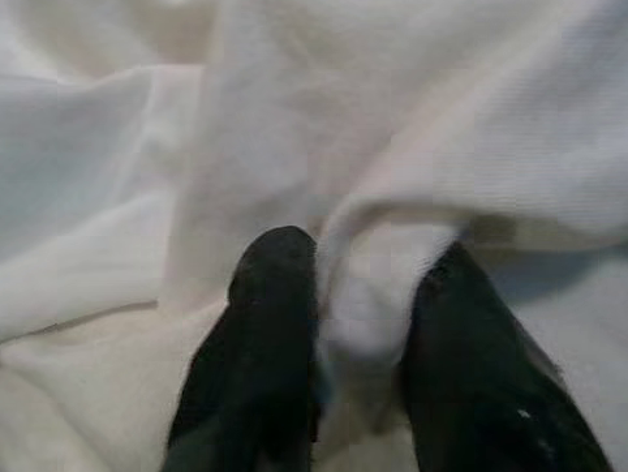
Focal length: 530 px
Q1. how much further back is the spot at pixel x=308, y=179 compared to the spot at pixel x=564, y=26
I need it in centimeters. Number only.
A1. 2.5

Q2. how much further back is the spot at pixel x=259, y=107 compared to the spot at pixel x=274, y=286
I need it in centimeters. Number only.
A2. 2.4

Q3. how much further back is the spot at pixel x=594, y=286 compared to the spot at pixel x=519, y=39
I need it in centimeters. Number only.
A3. 2.0

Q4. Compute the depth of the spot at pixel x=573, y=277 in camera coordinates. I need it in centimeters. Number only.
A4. 9.0

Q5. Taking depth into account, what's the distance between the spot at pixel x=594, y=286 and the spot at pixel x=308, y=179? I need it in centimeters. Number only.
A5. 5.2

